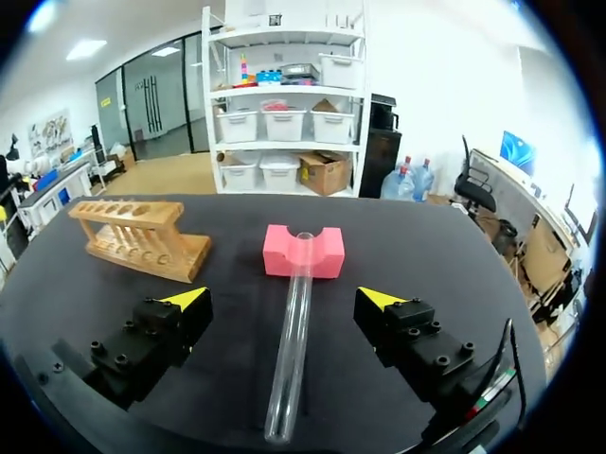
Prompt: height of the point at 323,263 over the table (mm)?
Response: 26

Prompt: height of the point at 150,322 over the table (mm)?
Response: 112

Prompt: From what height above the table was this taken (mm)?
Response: 178

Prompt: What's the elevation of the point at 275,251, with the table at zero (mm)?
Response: 38

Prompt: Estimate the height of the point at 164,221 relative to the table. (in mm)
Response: 85

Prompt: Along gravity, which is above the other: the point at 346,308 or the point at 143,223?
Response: point at 143,223

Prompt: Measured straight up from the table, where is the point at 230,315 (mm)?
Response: 0

